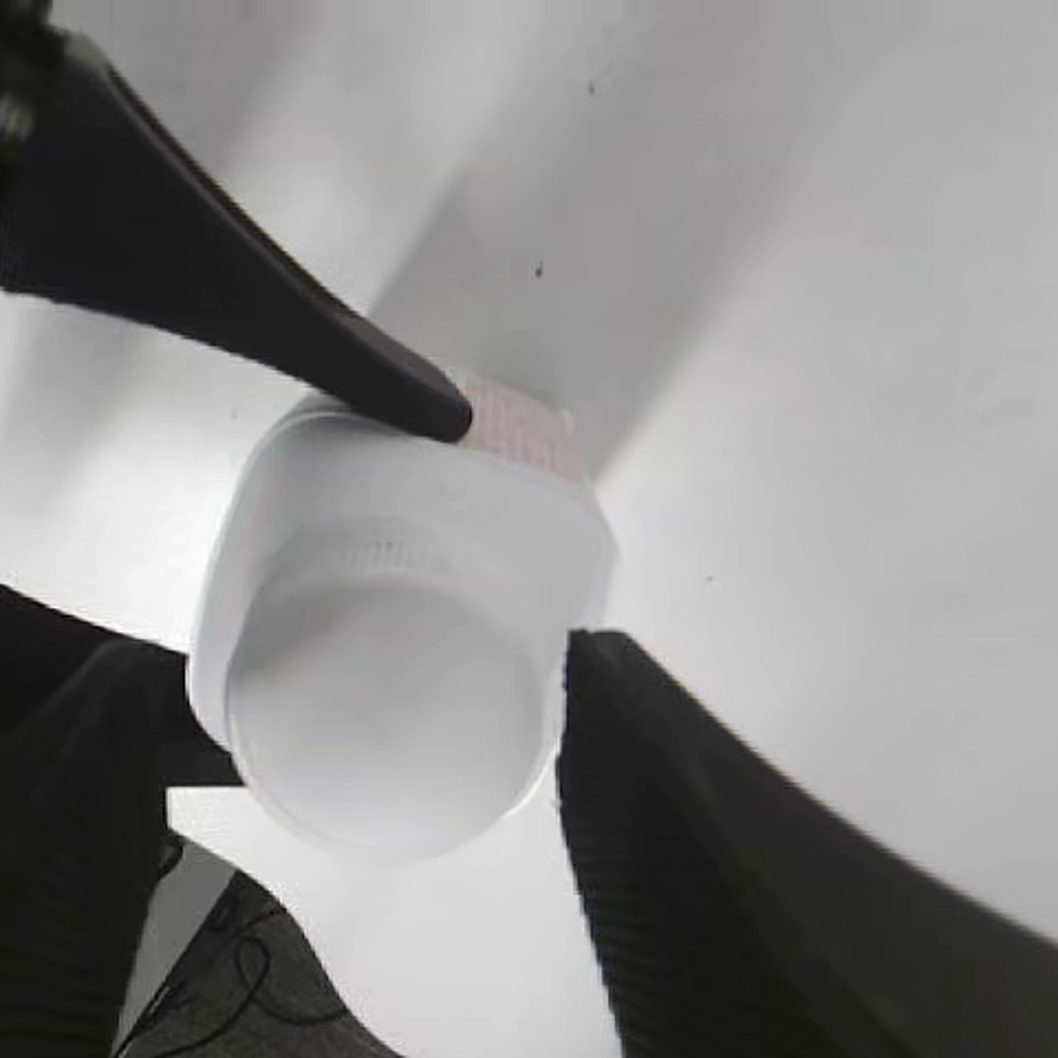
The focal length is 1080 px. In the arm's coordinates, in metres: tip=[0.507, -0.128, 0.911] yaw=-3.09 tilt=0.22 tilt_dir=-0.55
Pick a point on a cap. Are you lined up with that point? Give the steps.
Cap: pixel (382, 715)
Going straight down, the gripper lands at: (377, 680)
Offset right in the picture ≈ 0.001 m
Offset up in the picture ≈ -0.005 m
Picture right, in the arm's axes = (cos(yaw), sin(yaw)) = (cos(-3.09), sin(-3.09)) = (-0.999, -0.052)
Picture up, in the arm's axes = (-sin(yaw), cos(yaw)) = (0.052, -0.999)
Move = offset right · picture right + offset up · picture up = 0.001 · (-0.999, -0.052) + (-0.005) · (0.052, -0.999) = (-0.001, 0.005) m
New position = tip + move = (0.507, -0.128) + (-0.001, 0.005) = (0.506, -0.123) m
Distance to move = √((-0.001)² + 0.005²) = 0.005 m
Lined up (within 0.02 m)? 0.005 < 0.02, so yes
